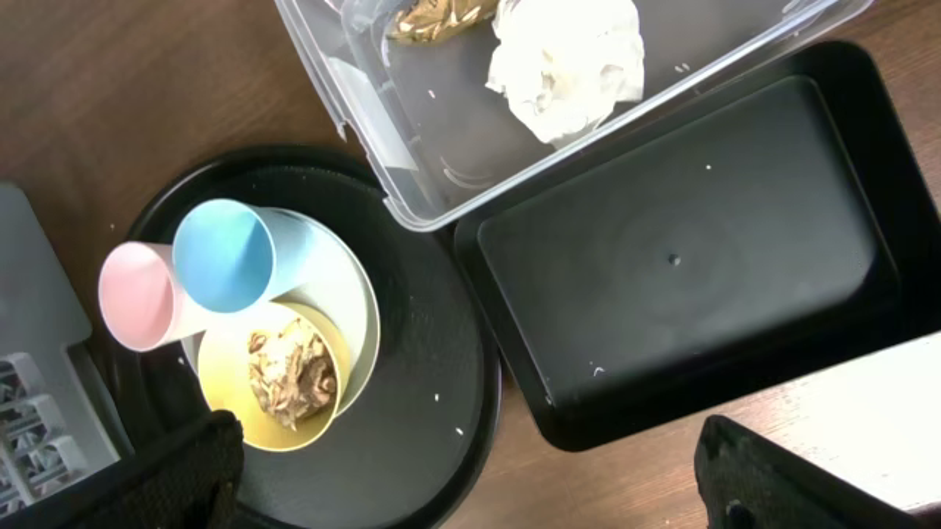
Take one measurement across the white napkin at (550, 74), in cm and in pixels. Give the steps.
Physical size ≈ 10.0 cm
Edges: (488, 74), (643, 74)
Apparent size = 643 − 488 = 155 px
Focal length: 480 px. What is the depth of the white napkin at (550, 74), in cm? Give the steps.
Depth = focal length × physical size ÷ apparent size = 480 × 10.0 ÷ 155 = 31.0 cm
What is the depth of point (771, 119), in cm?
32.4
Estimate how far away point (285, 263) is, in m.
0.334
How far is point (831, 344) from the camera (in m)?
0.326
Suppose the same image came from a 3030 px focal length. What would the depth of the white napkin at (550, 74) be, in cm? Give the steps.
Depth = focal length × physical size ÷ apparent size = 3030 × 10.0 ÷ 155 = 195.5 cm
